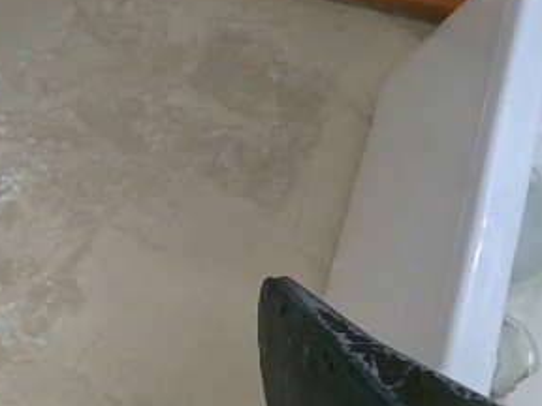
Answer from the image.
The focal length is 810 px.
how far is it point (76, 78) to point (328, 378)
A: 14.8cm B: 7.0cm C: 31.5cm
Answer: C
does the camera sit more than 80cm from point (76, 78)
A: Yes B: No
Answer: B
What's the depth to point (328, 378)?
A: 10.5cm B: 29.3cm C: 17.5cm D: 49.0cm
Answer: A
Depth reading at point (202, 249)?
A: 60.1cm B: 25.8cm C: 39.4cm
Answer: C
